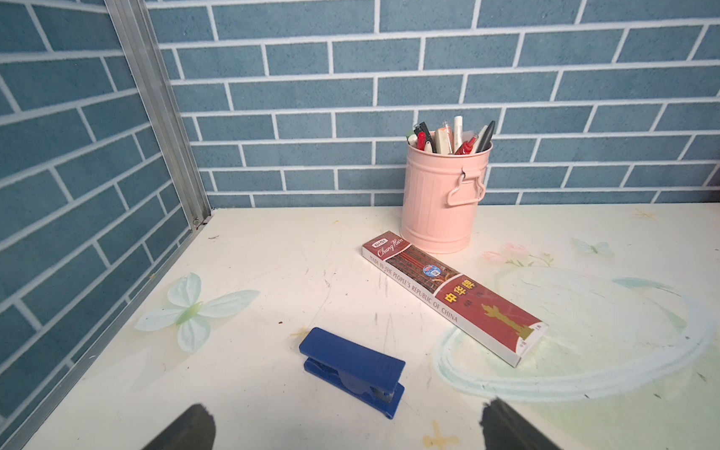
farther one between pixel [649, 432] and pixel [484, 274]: Pixel [484, 274].
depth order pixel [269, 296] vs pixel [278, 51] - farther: Pixel [278, 51].
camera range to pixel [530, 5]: 37.3 cm.
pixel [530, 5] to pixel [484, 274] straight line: 31.2 cm.
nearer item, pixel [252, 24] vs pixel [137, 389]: Pixel [137, 389].
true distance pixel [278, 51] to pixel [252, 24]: 4.2 cm.
